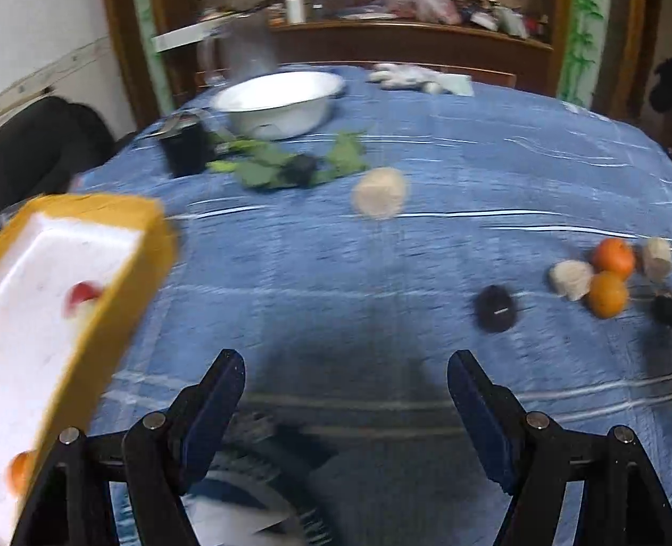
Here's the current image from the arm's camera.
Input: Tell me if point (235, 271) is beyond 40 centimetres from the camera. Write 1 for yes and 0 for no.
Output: 0
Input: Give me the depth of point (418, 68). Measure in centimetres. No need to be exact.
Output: 47
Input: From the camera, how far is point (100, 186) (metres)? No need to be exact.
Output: 0.32
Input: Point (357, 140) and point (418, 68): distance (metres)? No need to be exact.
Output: 0.28
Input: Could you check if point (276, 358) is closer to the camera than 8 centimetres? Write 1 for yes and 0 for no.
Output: 0
